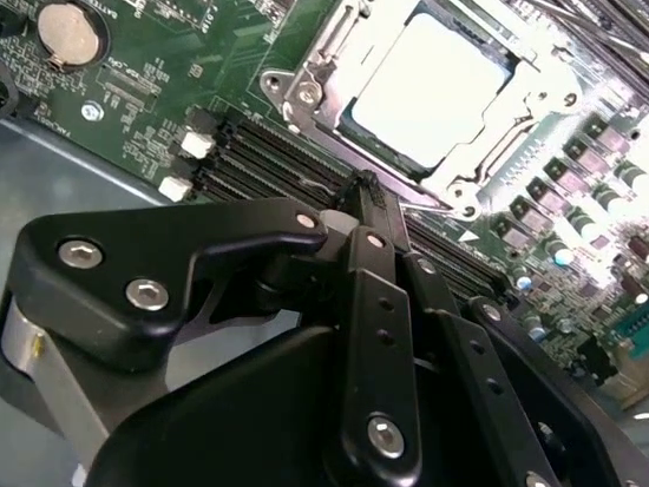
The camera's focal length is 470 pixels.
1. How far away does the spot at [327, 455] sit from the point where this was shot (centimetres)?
Around 6.5 cm.
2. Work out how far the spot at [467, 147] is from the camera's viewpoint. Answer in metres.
The spot at [467, 147] sits about 0.176 m away.
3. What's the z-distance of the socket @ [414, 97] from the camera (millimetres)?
It's about 165 mm away.
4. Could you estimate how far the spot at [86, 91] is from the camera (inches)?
It's 6.9 in away.
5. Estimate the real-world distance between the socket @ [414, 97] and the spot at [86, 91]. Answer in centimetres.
Estimated: 12.2 cm.
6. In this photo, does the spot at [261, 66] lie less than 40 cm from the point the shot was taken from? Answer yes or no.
Yes.
